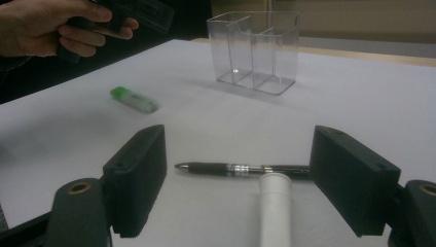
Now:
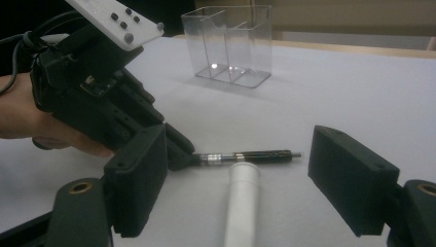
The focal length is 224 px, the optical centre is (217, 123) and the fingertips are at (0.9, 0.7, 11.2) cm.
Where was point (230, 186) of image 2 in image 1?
[261, 198]
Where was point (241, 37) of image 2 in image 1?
[267, 43]
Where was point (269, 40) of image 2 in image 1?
[296, 47]
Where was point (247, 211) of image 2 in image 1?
[282, 225]
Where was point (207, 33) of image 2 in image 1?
[232, 38]
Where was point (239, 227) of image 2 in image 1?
[274, 240]
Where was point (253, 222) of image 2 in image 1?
[288, 236]
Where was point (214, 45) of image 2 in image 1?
[239, 51]
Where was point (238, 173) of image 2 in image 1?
[269, 184]
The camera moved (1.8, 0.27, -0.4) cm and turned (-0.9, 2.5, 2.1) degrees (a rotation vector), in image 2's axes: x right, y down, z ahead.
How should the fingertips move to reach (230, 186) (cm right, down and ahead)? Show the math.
In image 1: (261, 198)
Lens distortion: small
Corrected for the turn = (261, 198) rotated by (0.9, -2.5, -2.1) degrees = (253, 192)
Parallax in x = 253 - 230 = 23 px
Pixels from centre = 253 - 217 = 36 px
Depth = (focal length × move right - pixels from centre × move ahead) / parallax = (224 × 1.8 - 36 × (-0.4)) / 23 = (403.2 - (-14.4)) / 23 = 417.6 / 23 = 18.2 cm
Right of the camera = (x - centre x) × depth / focal length = (230 - 217) × 18.2 / 224 = 1.1 cm
Down from the camera = (y - centre y) × depth / focal length = (186 - 123) × 18.2 / 224 = 5.1 cm
From the fingertips = (right, down, depth) - fingertips = (1.1, 5.1, 18.2) - (0.9, 0.7, 11.2) = (0.2, 4.4, 7.0) cm
Would the fingertips close on that exact spot? no
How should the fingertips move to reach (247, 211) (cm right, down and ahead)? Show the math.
In image 1: (282, 225)
Lens distortion: small
Corrected for the turn = (282, 225) rotated by (0.9, -2.5, -2.1) degrees = (275, 217)
Parallax in x = 275 - 247 = 28 px
Pixels from centre = 275 - 217 = 58 px
Depth = (focal length × move right - pixels from centre × move ahead) / parallax = (224 × 1.8 - 58 × (-0.4)) / 28 = (403.2 - (-23.2)) / 28 = 426.4 / 28 = 15.2 cm
Right of the camera = (x - centre x) × depth / focal length = (247 - 217) × 15.2 / 224 = 2.0 cm
Down from the camera = (y - centre y) × depth / focal length = (211 - 123) × 15.2 / 224 = 6.0 cm
From the fingertips = (right, down, depth) - fingertips = (2.0, 6.0, 15.2) - (0.9, 0.7, 11.2) = (1.1, 5.3, 4.0) cm
Would the fingertips close on that exact spot? no
